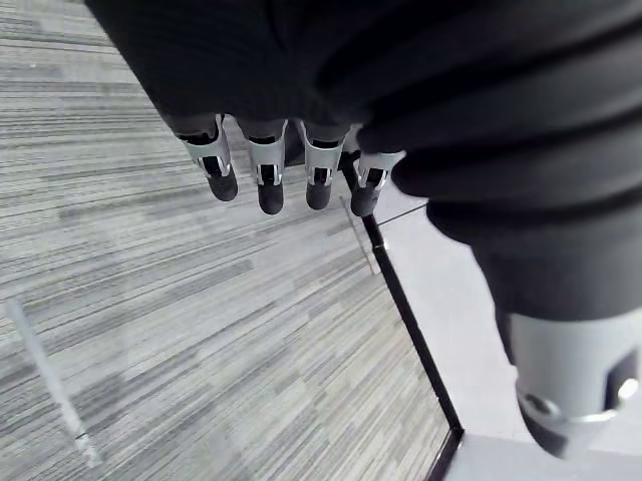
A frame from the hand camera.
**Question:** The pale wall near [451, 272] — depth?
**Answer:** 1.079 m

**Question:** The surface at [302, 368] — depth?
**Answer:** 0.732 m

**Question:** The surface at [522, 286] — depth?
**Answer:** 0.085 m

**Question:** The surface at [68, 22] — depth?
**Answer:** 0.597 m

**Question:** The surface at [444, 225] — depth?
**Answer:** 0.087 m

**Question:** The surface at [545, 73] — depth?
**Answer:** 0.048 m

